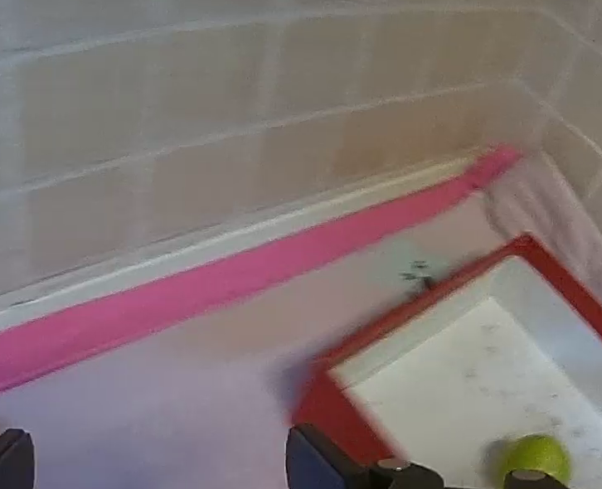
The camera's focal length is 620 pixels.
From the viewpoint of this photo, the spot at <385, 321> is fourteen inches away.
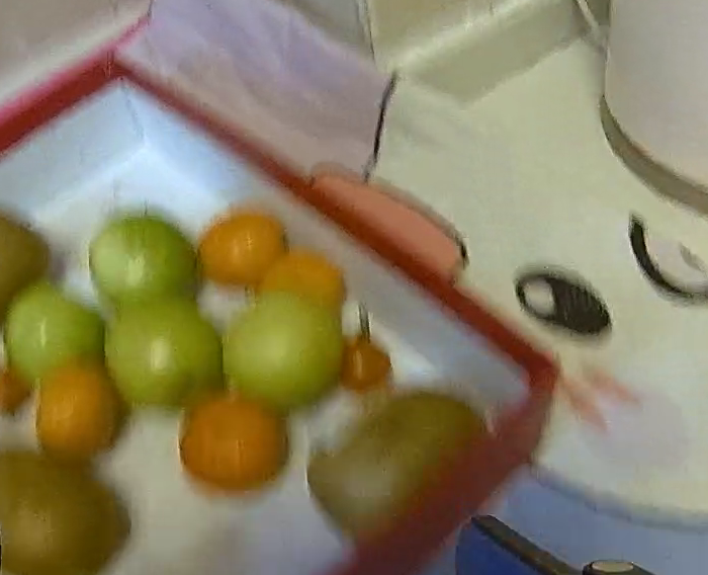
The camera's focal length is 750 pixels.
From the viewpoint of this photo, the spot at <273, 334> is eleven inches away.
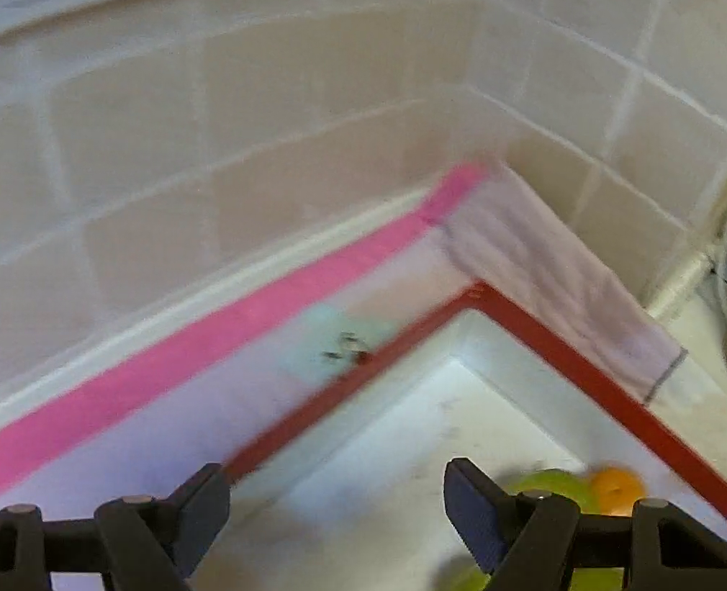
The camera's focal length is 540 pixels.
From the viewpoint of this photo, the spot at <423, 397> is twelve inches away.
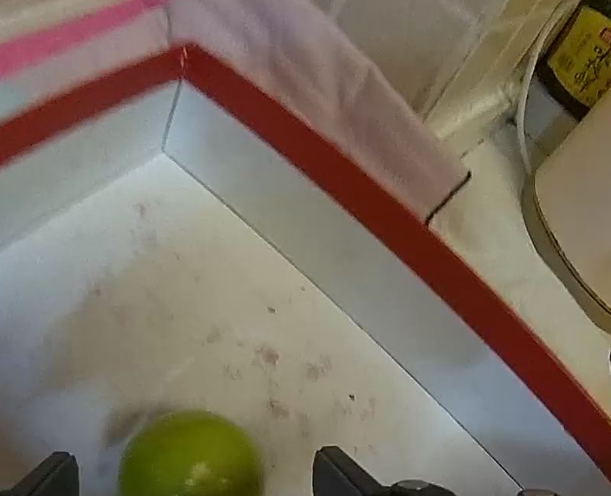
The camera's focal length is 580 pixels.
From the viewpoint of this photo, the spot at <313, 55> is twelve inches away.
